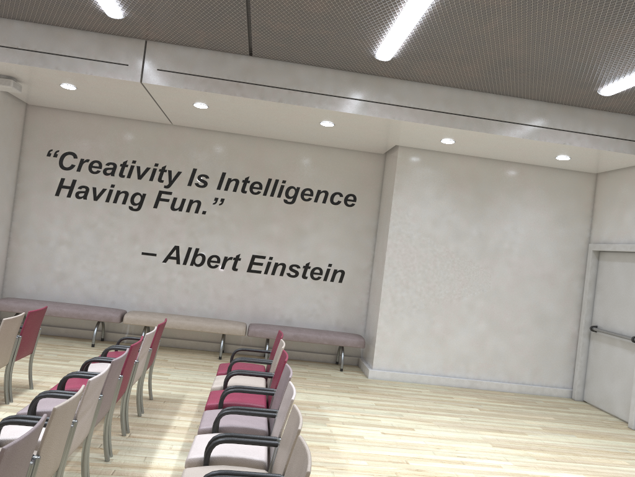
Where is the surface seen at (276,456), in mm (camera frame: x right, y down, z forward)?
(-246, 1294, 3282)

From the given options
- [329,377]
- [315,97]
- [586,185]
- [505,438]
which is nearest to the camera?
[505,438]

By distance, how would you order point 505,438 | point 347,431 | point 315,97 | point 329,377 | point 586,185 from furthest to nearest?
point 586,185 > point 329,377 > point 315,97 > point 505,438 > point 347,431

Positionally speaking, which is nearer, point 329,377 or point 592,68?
point 592,68

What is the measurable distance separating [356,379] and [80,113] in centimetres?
590

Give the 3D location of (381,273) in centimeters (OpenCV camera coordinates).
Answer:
(98, 53, 844)

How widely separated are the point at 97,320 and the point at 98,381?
5.04 meters

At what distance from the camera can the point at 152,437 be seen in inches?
191

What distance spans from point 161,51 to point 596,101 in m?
5.24

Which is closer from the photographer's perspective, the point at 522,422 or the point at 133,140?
the point at 522,422

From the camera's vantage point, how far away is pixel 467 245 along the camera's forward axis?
8.39 metres

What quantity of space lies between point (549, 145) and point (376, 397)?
3.94 metres

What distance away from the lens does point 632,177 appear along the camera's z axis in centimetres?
778

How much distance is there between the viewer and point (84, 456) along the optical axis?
3.72m

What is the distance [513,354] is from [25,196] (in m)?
7.95

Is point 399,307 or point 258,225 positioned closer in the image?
point 399,307

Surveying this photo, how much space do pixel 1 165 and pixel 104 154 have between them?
143 cm

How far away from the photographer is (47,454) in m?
2.82

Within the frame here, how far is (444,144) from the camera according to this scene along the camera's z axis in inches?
306

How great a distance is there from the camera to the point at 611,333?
25.6ft

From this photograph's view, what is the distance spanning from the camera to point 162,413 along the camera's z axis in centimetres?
553

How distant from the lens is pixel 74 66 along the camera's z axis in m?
6.33

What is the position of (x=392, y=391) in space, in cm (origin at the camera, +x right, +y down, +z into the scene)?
(104, 210, 756)
